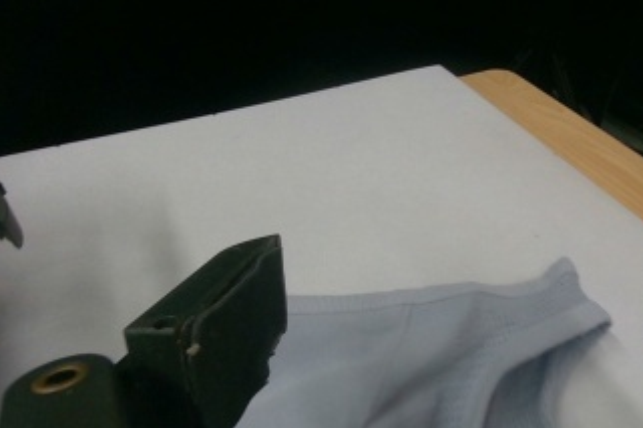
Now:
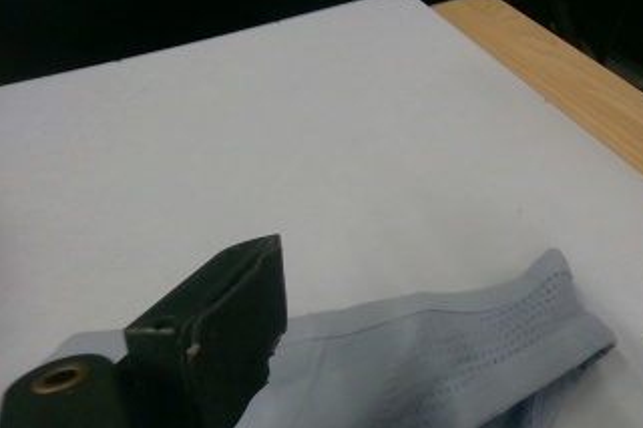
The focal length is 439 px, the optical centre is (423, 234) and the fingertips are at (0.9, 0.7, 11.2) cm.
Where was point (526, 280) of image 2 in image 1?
[545, 278]
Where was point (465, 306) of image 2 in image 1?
[502, 292]
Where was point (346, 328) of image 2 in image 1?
[421, 300]
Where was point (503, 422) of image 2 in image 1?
[531, 377]
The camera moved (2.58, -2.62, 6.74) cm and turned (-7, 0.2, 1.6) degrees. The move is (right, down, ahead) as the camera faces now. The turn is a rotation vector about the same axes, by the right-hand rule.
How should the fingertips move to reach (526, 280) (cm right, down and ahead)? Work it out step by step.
In image 1: (545, 278)
Lens distortion: small
Corrected for the turn = (545, 278) rotated by (7, -0.2, -1.6) degrees = (543, 221)
Disparity in y = 221 − 280 = -59 px
Pixels from centre = 221 − 234 = -13 px
Depth = (focal length × move down − pixels from centre × move ahead) ÷ disparity = (439 × (-2.62) − (-13) × 6.74) ÷ (-59) = (-1150.18 − (-87.62)) ÷ (-59) = -1062.56 ÷ (-59) = 18.0 cm
Right of the camera = (x − centre x) × depth ÷ focal length = (526 − 423) × 18.0 ÷ 439 = 4.2 cm
Down from the camera = (y − centre y) × depth ÷ focal length = (280 − 234) × 18.0 ÷ 439 = 1.9 cm
Offset = (right, down, depth) − fingertips = (4.2, 1.9, 18.0) − (0.9, 0.7, 11.2) = (3.3, 1.2, 6.8) cm
Between the fingers? no
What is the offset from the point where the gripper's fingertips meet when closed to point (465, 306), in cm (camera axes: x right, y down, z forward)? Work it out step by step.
In image 1: (502, 292)
Lens distortion: small
Corrected for the turn = (502, 292) rotated by (7, -0.2, -1.6) degrees = (501, 236)
Disparity in y = 236 − 306 = -70 px
Pixels from centre = 236 − 234 = 2 px
Depth = (focal length × move down − pixels from centre × move ahead) ÷ disparity = (439 × (-2.62) − 2 × 6.74) ÷ (-70) = (-1150.18 − 13.48) ÷ (-70) = -1163.66 ÷ (-70) = 16.6 cm
Right of the camera = (x − centre x) × depth ÷ focal length = (465 − 423) × 16.6 ÷ 439 = 1.6 cm
Down from the camera = (y − centre y) × depth ÷ focal length = (306 − 234) × 16.6 ÷ 439 = 2.7 cm
Offset = (right, down, depth) − fingertips = (1.6, 2.7, 16.6) − (0.9, 0.7, 11.2) = (0.7, 2.0, 5.4) cm
Between the fingers? no
